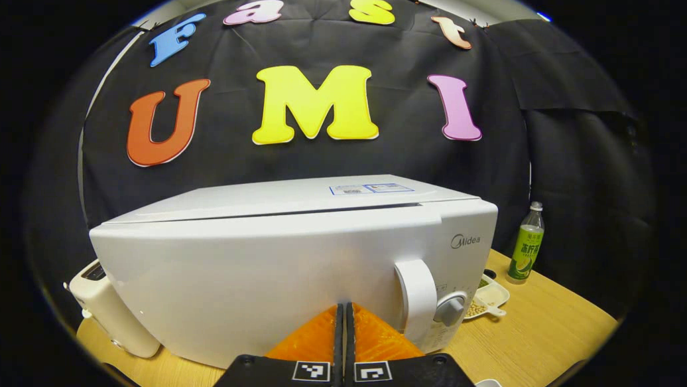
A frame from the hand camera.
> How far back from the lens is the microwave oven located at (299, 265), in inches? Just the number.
4.9
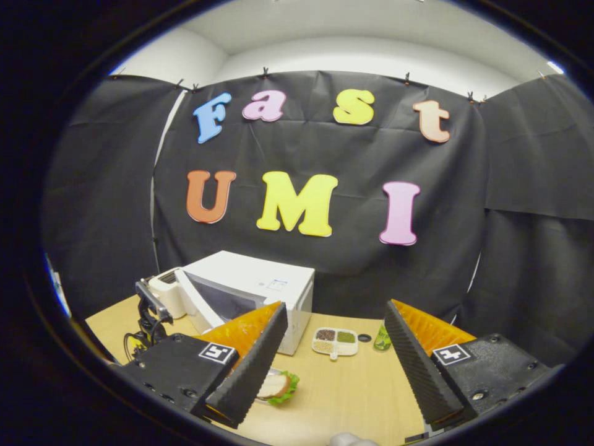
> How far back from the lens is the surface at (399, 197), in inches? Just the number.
30.7
